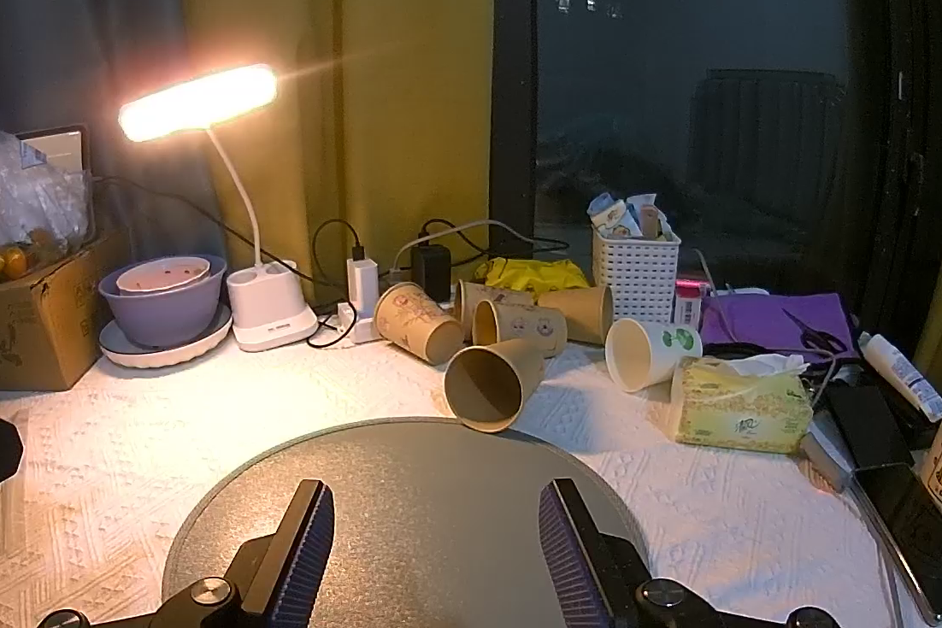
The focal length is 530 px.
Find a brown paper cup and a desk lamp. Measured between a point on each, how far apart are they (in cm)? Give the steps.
Brown paper cup: at (487, 385), depth ≈ 44.9 cm
Desk lamp: at (269, 305), depth ≈ 61.9 cm
Offset across the image ≈ 26.2 cm
Depth offset = 61.9 - 44.9 = 17.0 cm
Total distance = √(offset across the image² + depth offset²) = √(26.2² + 17.0²) = 31.2 cm
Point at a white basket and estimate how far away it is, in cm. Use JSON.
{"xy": [635, 266], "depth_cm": 57.7}
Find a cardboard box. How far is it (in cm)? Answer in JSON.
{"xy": [22, 336], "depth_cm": 44.5}
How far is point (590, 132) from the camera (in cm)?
68.4
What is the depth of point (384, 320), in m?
0.568
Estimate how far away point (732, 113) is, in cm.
73.7
